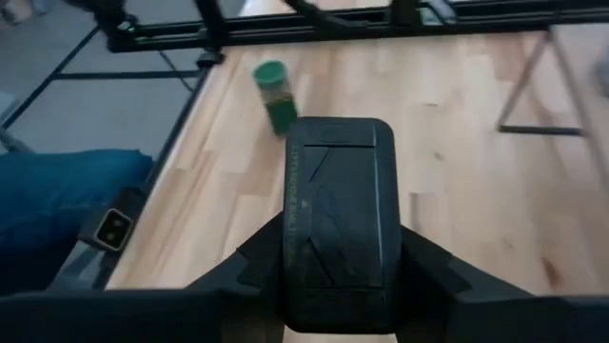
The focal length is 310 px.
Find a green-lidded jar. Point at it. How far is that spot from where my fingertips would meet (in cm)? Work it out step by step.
Where the fingertips would meet: at (335, 226), depth ≈ 10.9 cm
Green-lidded jar: at (271, 71), depth ≈ 39.8 cm
Ahead = object depth - fingertip depth = 39.8 - 10.9 = 28.9 cm
Right of the fingertips ≈ -5.5 cm
Down from the fingertips ≈ -15.0 cm
Distance = sqrt(ahead^2 + right^2 + down^2) = sqrt(28.9^2 + (-5.5)^2 + (-15.0)^2) = 33.0 cm
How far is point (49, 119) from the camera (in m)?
1.91
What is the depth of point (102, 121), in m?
1.81
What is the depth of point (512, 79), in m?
0.47
